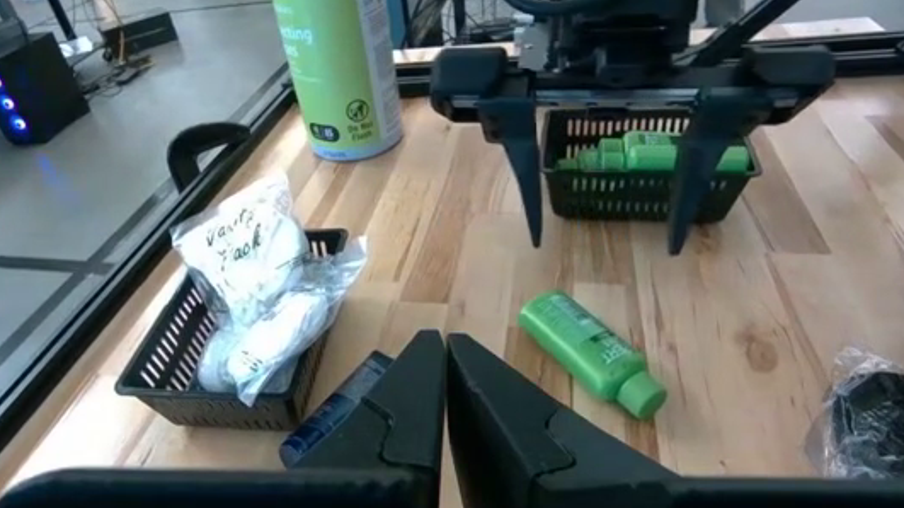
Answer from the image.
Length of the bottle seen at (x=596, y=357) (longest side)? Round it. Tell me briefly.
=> I'd put the bottle seen at (x=596, y=357) at 4 inches.
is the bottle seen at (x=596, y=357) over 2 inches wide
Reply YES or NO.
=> NO
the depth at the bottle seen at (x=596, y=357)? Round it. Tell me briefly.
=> The bottle seen at (x=596, y=357) sits about 13 inches away.
